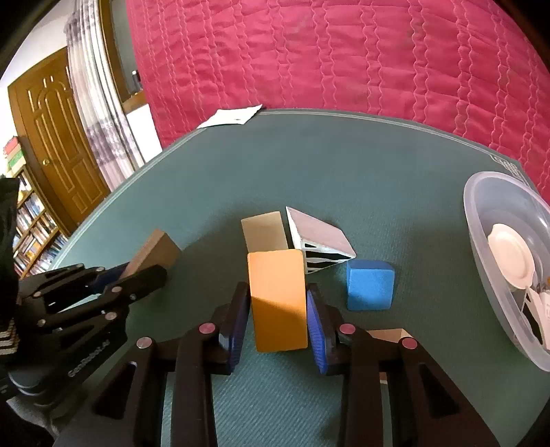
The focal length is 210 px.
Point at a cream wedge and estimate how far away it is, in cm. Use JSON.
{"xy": [264, 230], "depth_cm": 15.4}
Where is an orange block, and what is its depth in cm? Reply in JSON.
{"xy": [277, 298], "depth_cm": 10.6}
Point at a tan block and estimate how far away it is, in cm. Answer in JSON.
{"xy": [387, 334], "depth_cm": 9.2}
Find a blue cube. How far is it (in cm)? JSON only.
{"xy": [370, 285], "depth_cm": 11.7}
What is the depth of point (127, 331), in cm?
13.0
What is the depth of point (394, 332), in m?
0.091
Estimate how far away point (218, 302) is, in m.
0.142
